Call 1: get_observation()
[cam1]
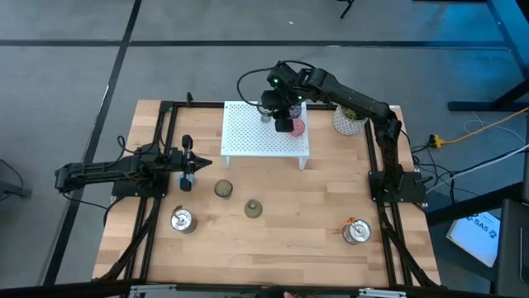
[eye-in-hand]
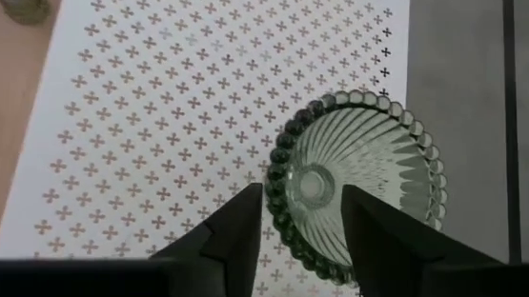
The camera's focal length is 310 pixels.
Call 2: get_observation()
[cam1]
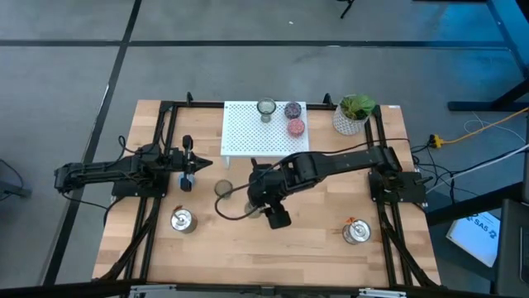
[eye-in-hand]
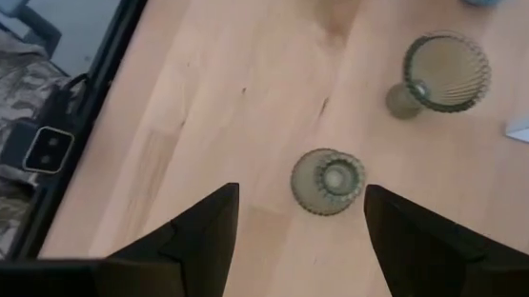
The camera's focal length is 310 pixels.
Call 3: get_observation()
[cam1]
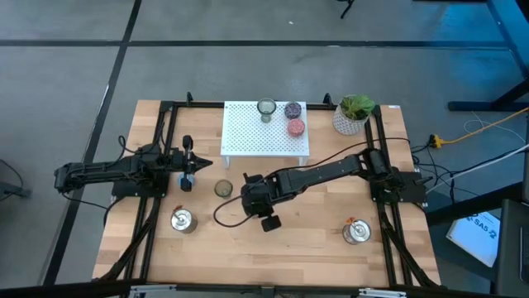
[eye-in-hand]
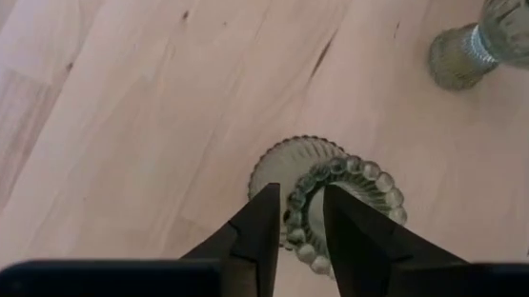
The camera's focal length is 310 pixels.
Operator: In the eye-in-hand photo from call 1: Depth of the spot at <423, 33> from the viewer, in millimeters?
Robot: about 1401 millimeters
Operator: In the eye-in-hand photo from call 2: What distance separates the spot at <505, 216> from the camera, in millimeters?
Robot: about 304 millimeters
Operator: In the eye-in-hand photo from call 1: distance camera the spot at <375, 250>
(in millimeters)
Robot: about 77 millimeters
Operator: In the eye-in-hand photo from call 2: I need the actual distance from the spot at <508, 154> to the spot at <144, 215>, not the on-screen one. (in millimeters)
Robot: about 387 millimeters
